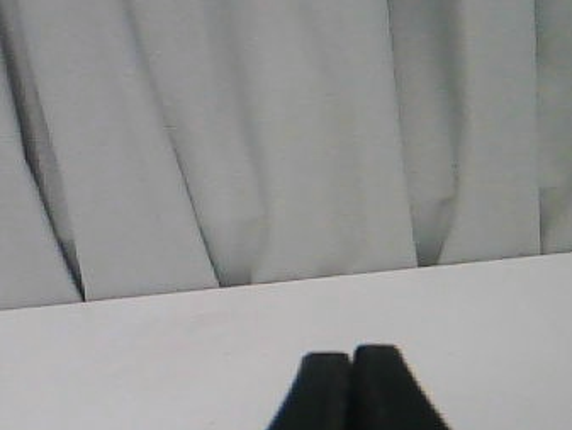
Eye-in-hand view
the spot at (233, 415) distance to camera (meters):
0.530
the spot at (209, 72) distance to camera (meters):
0.630
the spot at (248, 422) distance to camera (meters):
0.519
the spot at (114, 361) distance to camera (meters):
0.618
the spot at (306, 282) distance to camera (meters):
0.693
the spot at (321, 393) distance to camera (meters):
0.108
